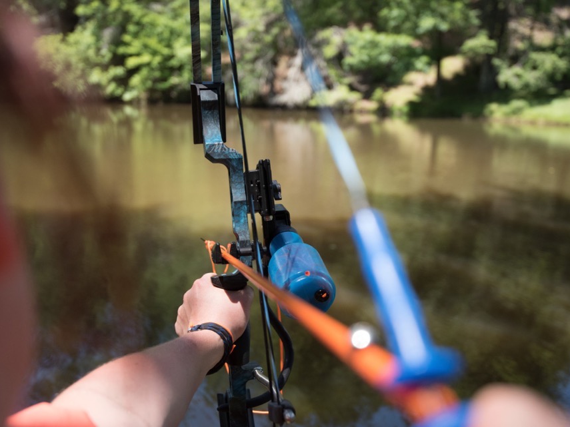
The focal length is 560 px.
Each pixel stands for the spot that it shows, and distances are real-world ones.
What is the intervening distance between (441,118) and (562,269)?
12.4m

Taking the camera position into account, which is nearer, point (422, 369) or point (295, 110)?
point (422, 369)

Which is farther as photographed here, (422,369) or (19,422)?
(19,422)

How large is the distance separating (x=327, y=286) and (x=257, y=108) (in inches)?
692

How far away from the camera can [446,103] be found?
681 inches

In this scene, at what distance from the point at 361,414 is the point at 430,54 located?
1676 centimetres

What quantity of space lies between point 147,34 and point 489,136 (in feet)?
30.0

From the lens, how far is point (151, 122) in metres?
14.2

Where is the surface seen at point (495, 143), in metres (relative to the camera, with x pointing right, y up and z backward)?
(4.45, 1.48, -11.78)

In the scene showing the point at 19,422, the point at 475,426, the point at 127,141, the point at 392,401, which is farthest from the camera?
the point at 127,141

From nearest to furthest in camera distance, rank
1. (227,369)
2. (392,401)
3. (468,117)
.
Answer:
(392,401) < (227,369) < (468,117)

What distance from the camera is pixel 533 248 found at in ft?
17.1

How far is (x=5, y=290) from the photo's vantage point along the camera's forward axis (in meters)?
0.46

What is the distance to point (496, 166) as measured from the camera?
930 cm

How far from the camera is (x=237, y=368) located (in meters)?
1.27

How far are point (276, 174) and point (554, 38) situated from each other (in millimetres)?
13303

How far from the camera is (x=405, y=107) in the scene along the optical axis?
17355 mm

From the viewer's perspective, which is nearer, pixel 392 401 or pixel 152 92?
pixel 392 401

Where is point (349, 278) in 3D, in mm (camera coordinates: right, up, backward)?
(508, -513, -4392)

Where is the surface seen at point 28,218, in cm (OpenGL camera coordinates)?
(-255, -5, -563)

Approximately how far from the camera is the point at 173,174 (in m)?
8.00

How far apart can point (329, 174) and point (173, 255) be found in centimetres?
388

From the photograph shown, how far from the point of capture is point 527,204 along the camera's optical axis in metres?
6.86
